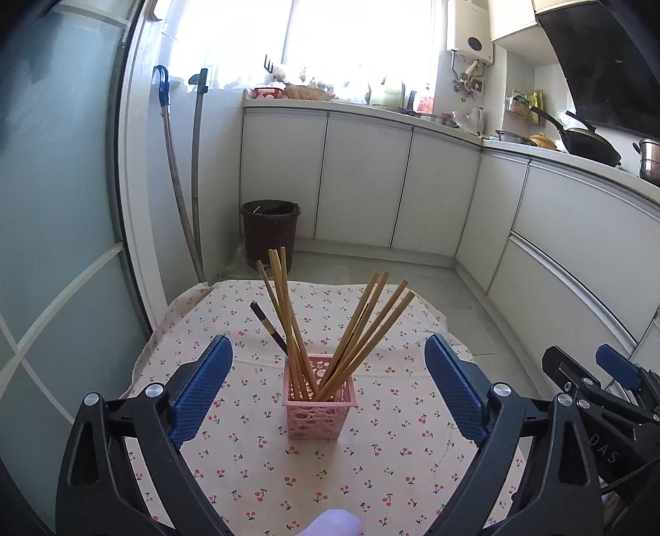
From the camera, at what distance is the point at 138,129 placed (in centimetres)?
27.2

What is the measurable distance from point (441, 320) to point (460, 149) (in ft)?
3.076

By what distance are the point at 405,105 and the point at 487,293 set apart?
47.93 inches

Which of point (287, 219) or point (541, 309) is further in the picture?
point (287, 219)

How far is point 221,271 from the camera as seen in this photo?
100.9 centimetres

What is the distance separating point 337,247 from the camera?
132.9 centimetres

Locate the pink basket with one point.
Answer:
(320, 398)

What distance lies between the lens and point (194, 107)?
1.899 ft

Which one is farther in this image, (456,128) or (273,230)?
(456,128)

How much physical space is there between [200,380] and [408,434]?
33.0cm

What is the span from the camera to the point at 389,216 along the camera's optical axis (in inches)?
48.80

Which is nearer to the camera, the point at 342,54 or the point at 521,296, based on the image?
the point at 521,296

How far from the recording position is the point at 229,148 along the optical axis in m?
0.951

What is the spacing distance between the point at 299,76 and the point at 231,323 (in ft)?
5.486

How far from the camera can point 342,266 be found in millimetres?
1272

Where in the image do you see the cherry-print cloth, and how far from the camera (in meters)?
(256, 466), 0.233 meters

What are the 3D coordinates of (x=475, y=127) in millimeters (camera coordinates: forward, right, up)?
(1298, 967, 944)

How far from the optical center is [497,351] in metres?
0.808

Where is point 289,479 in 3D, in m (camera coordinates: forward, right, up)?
(0.224, -0.048, -0.252)
